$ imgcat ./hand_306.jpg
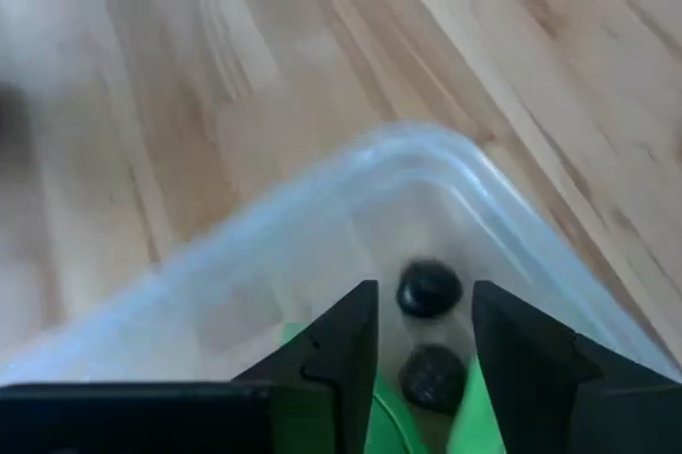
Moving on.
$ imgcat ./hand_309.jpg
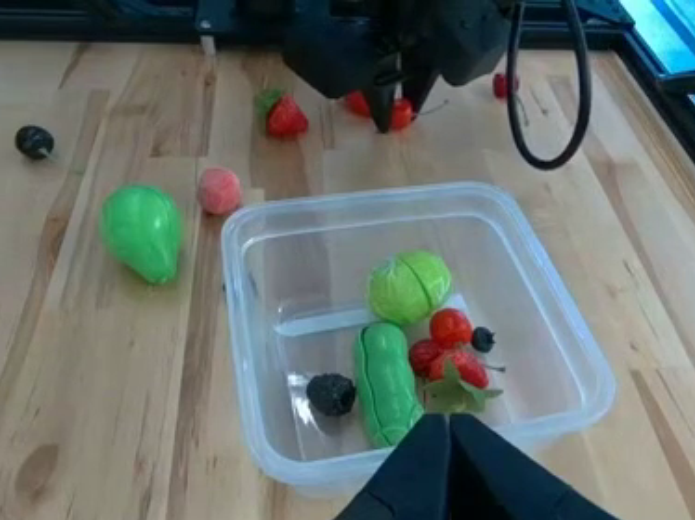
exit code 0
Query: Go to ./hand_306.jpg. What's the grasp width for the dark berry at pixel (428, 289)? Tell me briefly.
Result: About 26 millimeters, judging by the image.
